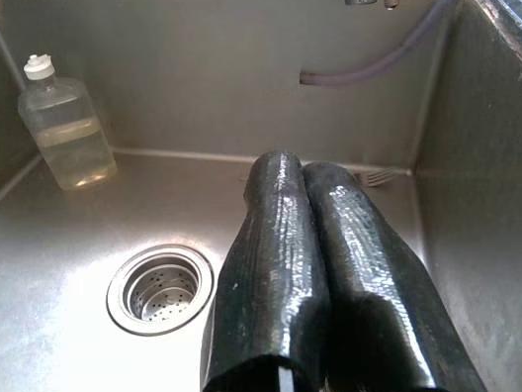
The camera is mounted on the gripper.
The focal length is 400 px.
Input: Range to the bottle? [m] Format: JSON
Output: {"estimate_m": 0.47}
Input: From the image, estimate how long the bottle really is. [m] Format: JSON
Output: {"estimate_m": 0.17}
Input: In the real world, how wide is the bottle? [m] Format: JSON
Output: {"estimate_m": 0.08}
